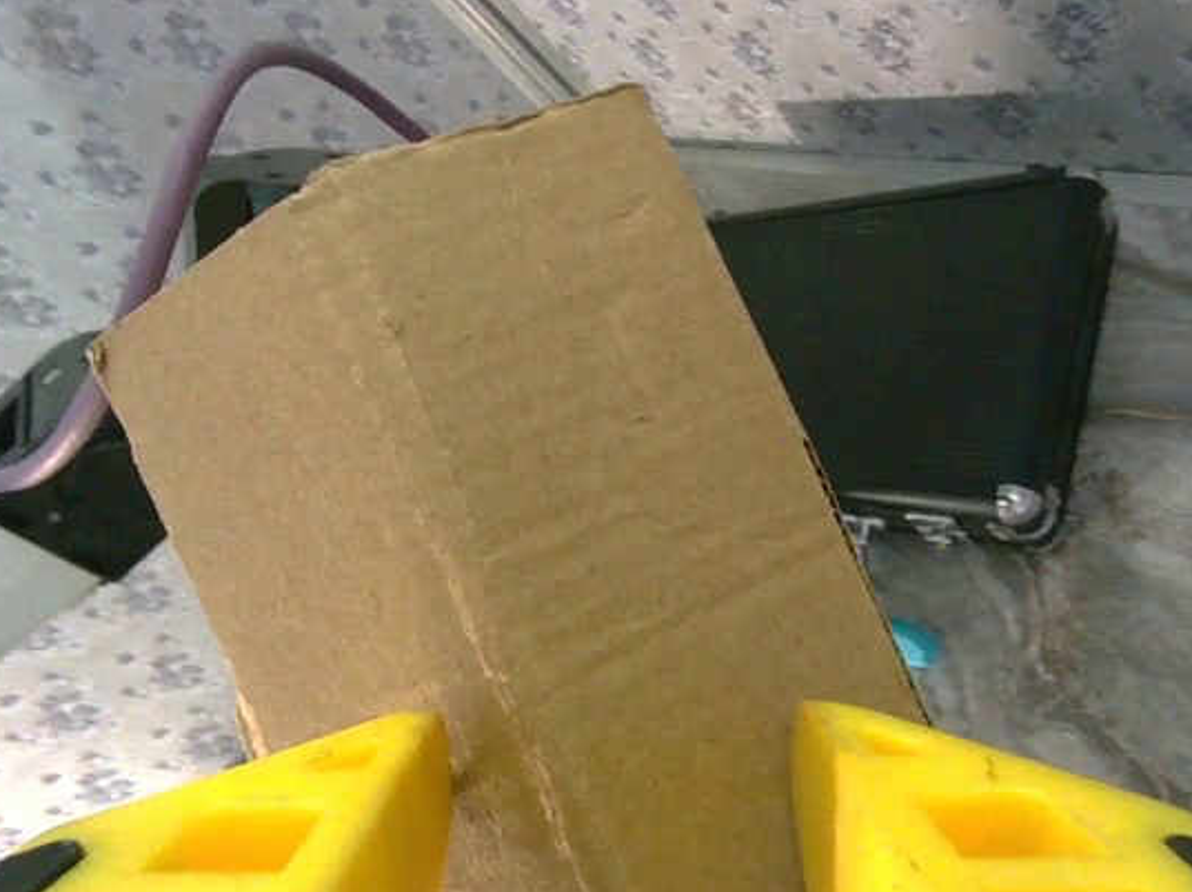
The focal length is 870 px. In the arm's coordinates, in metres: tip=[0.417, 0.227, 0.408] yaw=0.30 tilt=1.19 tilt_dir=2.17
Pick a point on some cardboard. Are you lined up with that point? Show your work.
Cardboard: at (467, 436)
Spot straight below the gripper: (621, 748)
Error right in the picture ≈ 0.002 m
Error up in the picture ≈ 0.024 m
Picture right, in the arm's axes = (cos(yaw), sin(yaw)) = (cos(0.30), sin(0.30)) = (0.955, 0.296)
Picture up, in the arm's axes = (-sin(yaw), cos(yaw)) = (-0.296, 0.955)
Move = error right × picture right + error up × picture up = 0.002 × (0.955, 0.296) + 0.024 × (-0.296, 0.955) = (-0.005, 0.024) m
New position = tip + move = (0.417, 0.227) + (-0.005, 0.024) = (0.412, 0.251) m
Distance to move = √((-0.005)² + 0.024²) = 0.025 m
Lined up (within 0.02 m)? 0.025 ≥ 0.02, so no
